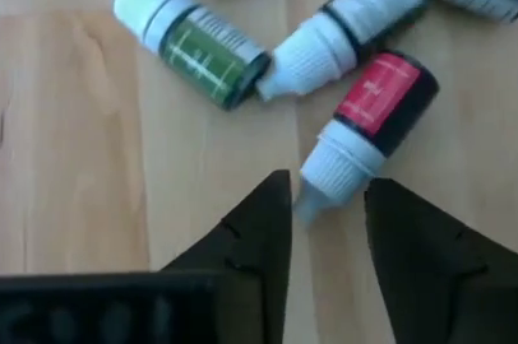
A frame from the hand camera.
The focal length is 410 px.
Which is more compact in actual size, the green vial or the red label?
The red label
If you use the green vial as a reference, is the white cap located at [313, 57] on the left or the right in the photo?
Right
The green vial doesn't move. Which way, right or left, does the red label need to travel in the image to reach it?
Left
